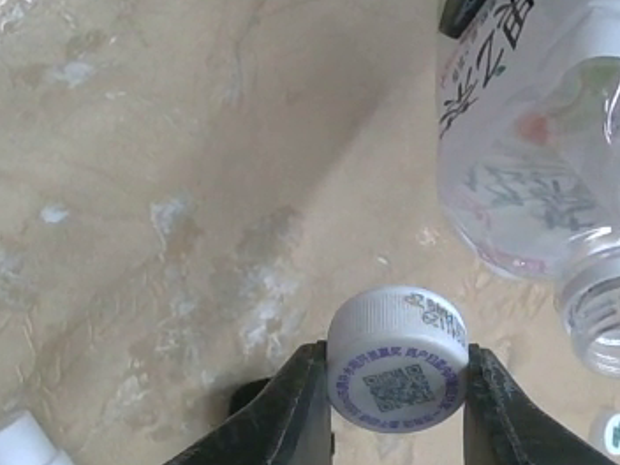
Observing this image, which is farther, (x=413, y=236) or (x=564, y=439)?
(x=413, y=236)

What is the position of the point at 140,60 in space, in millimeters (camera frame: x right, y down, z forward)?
(-73, -75, 322)

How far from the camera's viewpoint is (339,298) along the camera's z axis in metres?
0.36

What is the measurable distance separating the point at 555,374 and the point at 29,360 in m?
0.31

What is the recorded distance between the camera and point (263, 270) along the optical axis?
13.50 inches

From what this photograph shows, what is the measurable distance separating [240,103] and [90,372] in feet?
0.46

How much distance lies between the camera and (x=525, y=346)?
418 millimetres

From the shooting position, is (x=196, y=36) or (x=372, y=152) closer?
(x=196, y=36)

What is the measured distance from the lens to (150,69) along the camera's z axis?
12.75 inches

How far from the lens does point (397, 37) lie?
385 millimetres

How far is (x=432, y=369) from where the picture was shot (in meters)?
0.13

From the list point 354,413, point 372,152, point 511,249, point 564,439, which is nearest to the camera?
point 564,439

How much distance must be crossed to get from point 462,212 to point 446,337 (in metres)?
0.06

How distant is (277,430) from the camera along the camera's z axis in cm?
9.6

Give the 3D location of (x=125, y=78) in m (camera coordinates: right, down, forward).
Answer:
(-0.079, -0.066, 0.319)

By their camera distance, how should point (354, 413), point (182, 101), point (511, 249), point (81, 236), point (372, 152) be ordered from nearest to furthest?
point (354, 413) < point (511, 249) < point (81, 236) < point (182, 101) < point (372, 152)

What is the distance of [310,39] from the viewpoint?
14.20 inches

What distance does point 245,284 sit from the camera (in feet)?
1.11

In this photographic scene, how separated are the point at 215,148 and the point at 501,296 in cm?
19.2

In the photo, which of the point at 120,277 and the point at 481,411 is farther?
the point at 120,277

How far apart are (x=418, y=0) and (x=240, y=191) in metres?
0.15

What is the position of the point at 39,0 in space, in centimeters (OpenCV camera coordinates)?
(-10.9, -9.4, 30.5)

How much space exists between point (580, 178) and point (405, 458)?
0.26 meters
